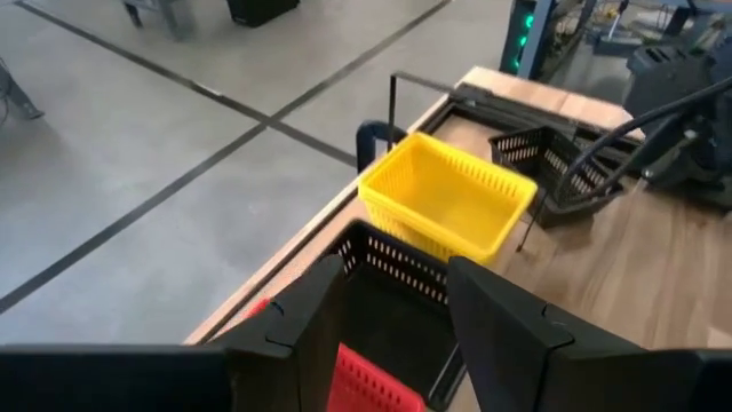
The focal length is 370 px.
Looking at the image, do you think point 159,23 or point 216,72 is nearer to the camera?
point 216,72

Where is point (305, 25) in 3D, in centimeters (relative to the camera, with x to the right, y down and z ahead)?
(-53.1, -155.0, 311.1)

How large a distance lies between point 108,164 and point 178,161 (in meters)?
0.390

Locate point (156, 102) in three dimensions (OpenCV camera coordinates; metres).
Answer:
(-1.371, -0.690, 2.367)

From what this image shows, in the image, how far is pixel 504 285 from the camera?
8.3cm

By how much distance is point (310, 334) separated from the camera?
0.065 meters

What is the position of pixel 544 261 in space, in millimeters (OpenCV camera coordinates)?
(219, 65, 459)

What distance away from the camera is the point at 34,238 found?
163.5 centimetres

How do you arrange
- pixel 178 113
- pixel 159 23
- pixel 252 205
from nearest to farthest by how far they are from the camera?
pixel 252 205, pixel 178 113, pixel 159 23

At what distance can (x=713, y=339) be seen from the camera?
0.386 metres

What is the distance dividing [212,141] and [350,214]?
5.997 ft

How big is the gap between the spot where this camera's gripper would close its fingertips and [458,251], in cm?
26.1

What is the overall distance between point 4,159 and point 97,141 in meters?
0.470

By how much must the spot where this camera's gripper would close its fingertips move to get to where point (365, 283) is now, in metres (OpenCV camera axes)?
(-0.014, 0.066, 0.319)

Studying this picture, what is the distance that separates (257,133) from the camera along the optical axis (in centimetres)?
211.4

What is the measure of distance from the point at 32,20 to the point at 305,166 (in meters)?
3.365

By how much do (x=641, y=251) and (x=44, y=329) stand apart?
71.63 inches

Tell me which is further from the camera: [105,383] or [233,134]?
[233,134]

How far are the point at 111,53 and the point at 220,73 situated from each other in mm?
1031

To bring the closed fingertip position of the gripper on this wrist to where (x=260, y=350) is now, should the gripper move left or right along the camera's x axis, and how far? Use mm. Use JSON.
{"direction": "left", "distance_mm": 27}

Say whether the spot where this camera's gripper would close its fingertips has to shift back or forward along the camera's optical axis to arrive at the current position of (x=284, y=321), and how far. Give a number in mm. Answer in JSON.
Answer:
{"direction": "back", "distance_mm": 43}

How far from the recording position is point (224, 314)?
416 mm

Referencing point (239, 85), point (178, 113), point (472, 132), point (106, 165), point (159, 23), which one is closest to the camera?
point (472, 132)

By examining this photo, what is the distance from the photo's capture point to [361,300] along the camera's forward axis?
41.4cm

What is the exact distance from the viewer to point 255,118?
2217 millimetres

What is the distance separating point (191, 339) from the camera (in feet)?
1.321
